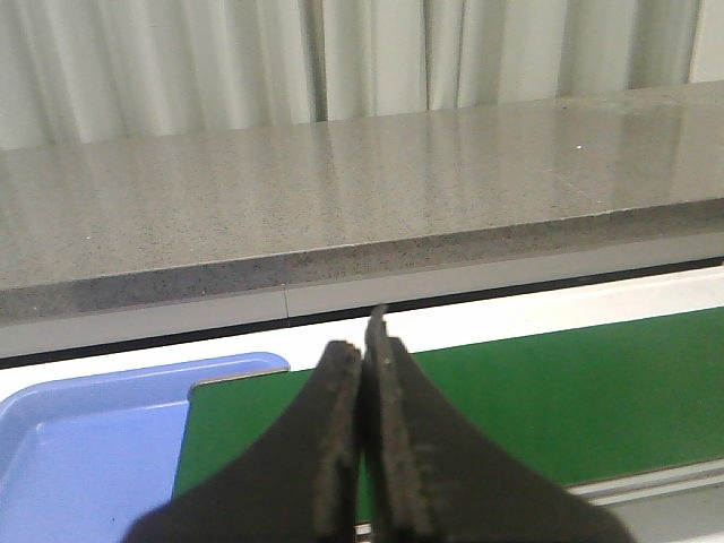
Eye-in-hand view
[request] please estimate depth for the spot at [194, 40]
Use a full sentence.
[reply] From where the picture was taken, the spot at [194, 40] is about 110.7 centimetres away.
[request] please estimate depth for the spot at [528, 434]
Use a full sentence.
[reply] From where the picture was taken, the spot at [528, 434] is about 37.3 centimetres away.
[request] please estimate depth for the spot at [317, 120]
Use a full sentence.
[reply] From where the picture was taken, the spot at [317, 120] is about 122.2 centimetres away.
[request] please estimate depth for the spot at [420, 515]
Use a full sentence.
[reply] From where the picture was taken, the spot at [420, 515] is about 6.3 centimetres away.
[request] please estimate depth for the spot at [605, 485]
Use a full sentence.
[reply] From where the picture was taken, the spot at [605, 485] is about 33.4 centimetres away.
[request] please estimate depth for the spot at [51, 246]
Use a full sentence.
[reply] From where the picture was taken, the spot at [51, 246] is about 65.5 centimetres away.
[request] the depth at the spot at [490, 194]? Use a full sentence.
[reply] Relative to the camera, the spot at [490, 194] sits at a depth of 71.8 centimetres.
